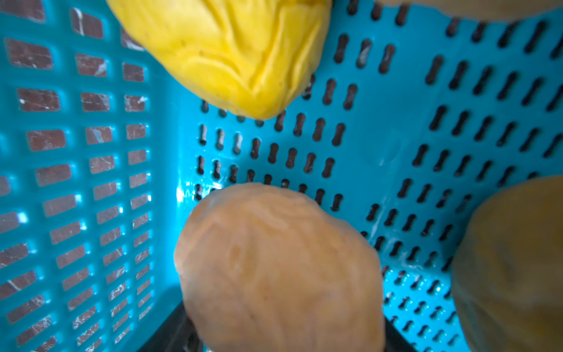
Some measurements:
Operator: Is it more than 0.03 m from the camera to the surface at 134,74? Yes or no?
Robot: Yes
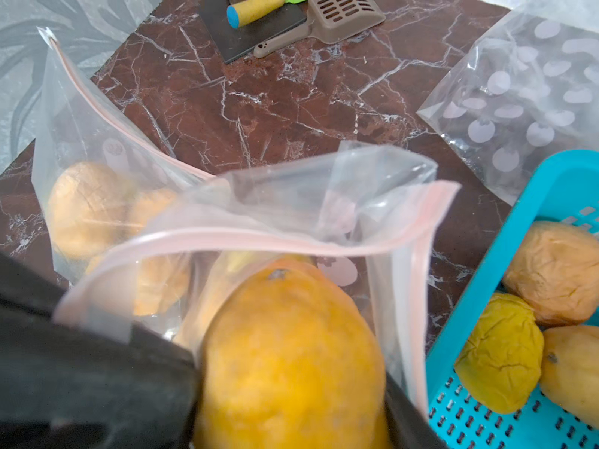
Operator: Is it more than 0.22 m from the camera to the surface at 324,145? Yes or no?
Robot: Yes
